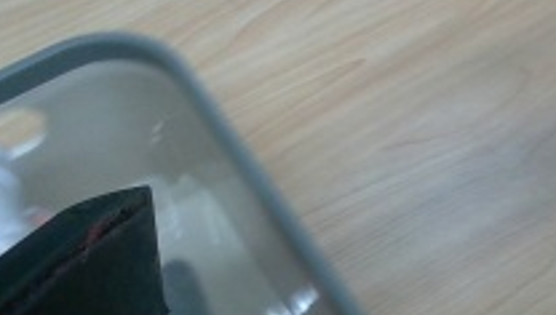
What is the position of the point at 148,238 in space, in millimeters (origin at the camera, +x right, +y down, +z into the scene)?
(-19, 12, 90)

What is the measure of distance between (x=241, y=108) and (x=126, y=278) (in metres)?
0.247

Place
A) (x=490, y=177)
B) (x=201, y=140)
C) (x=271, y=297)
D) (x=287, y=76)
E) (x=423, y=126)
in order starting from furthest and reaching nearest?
(x=287, y=76)
(x=423, y=126)
(x=490, y=177)
(x=271, y=297)
(x=201, y=140)

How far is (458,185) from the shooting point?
282mm

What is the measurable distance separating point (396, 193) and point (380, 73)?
8.0 cm

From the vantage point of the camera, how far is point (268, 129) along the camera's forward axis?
317 millimetres

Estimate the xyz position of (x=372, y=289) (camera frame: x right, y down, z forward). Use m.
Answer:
(0.043, 0.060, 0.259)

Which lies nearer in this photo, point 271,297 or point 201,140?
point 201,140

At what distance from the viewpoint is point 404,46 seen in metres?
0.338

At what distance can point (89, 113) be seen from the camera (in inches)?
10.26

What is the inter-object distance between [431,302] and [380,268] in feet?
0.093

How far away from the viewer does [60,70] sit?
24.2 cm

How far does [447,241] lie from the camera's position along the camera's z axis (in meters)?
0.266

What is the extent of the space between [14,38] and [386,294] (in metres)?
0.269

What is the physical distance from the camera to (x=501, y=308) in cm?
24.5

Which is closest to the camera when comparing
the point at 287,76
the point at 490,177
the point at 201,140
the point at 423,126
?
the point at 201,140

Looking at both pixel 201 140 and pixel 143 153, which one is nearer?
pixel 201 140

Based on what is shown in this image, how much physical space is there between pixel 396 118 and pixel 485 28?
0.088 m

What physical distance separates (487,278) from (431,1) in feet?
0.606

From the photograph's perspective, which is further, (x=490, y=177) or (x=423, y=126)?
(x=423, y=126)

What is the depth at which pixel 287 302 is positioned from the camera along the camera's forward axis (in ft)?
0.846

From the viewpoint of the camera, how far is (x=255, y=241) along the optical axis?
0.274m

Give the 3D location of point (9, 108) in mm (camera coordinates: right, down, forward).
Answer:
(-99, -18, 240)
